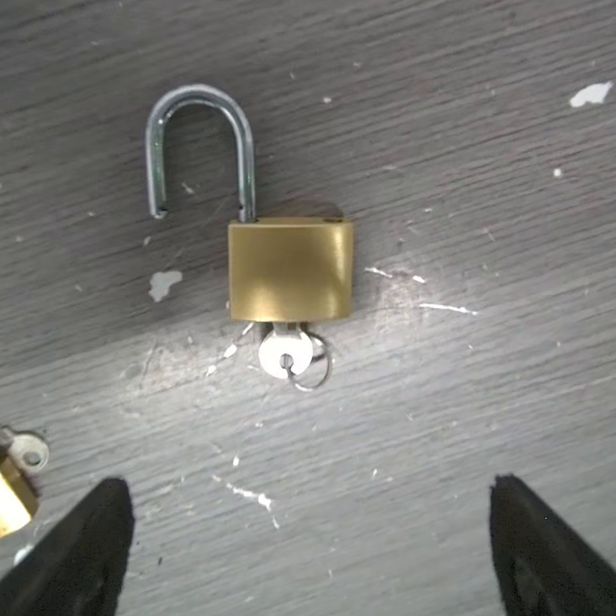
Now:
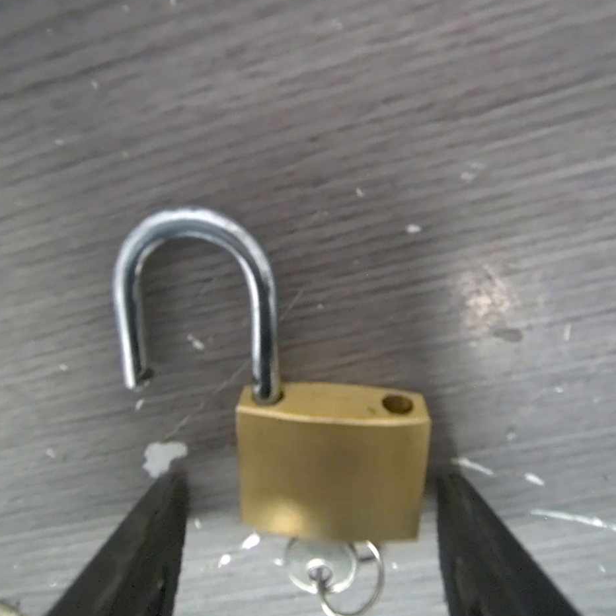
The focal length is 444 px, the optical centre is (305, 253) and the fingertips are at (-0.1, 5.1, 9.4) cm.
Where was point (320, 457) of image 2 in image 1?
[286, 254]
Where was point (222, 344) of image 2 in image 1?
[206, 188]
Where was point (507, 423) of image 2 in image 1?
[397, 237]
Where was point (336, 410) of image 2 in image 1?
[294, 222]
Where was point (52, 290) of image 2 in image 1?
[85, 152]
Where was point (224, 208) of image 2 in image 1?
[214, 84]
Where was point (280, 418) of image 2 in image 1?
[259, 228]
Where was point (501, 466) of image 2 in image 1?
[397, 270]
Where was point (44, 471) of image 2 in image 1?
[72, 304]
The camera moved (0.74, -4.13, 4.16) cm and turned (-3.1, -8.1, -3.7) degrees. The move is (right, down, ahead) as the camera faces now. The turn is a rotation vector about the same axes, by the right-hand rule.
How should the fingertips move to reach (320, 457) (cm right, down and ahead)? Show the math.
Same point in image 1: (286, 254)
Lens distortion: small
Corrected for the turn = (286, 254) rotated by (3.1, 8.1, 3.7) degrees = (350, 231)
Shift in y = 231 - 457 = -226 px
Pixels from centre = 231 - 253 = -22 px
Depth = (focal length * move down - pixels from centre * move ahead) / shift = (444 * (-4.13) - (-22) * 4.16) / (-226) = (-1833.72 - (-91.52)) / (-226) = -1742.2 / (-226) = 7.7 cm
Right of the camera ~ 0.3 cm
Down from the camera ~ 3.3 cm
Offset = (right, down, depth) - fingertips = (0.3, 3.3, 7.7) - (-0.1, 5.1, 9.4) = (0.4, -1.8, -1.7) cm
Between the fingers? no
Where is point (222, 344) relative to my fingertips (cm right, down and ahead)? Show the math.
Same point in image 1: (206, 188)
Lens distortion: small
Corrected for the turn = (206, 188) rotated by (3.1, 8.1, 3.7) degrees = (275, 161)
Shift in y = 161 - 344 = -183 px
Pixels from centre = 161 - 253 = -92 px
Depth = (focal length * move down - pixels from centre * move ahead) / shift = (444 * (-4.13) - (-92) * 4.16) / (-183) = (-1833.72 - (-382.72)) / (-183) = -1451 / (-183) = 7.9 cm
Right of the camera = (x - centre x) * depth / focal length = (222 - 305) * 7.9 / 444 = -1.5 cm
Down from the camera = (y - centre y) * depth / focal length = (344 - 253) * 7.9 / 444 = 1.6 cm
Offset = (right, down, depth) - fingertips = (-1.5, 1.6, 7.9) - (-0.1, 5.1, 9.4) = (-1.4, -3.5, -1.5) cm
Between the fingers? no
